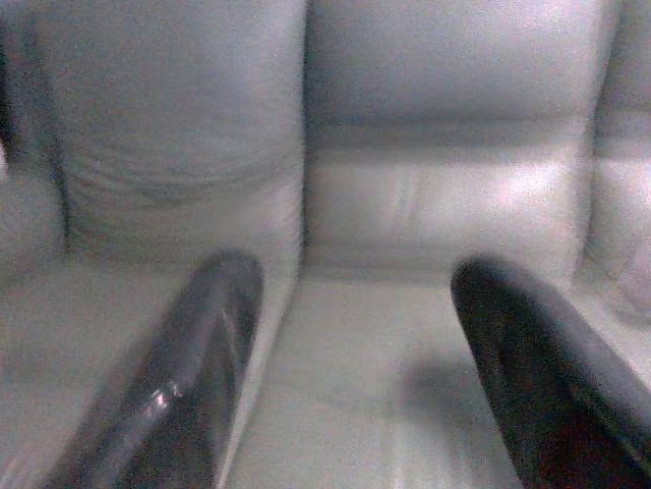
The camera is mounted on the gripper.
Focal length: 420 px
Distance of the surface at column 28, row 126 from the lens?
32.1 inches
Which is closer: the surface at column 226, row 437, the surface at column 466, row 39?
the surface at column 226, row 437
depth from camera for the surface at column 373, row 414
19.0 inches
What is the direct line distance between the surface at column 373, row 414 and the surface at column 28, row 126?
33.5 inches
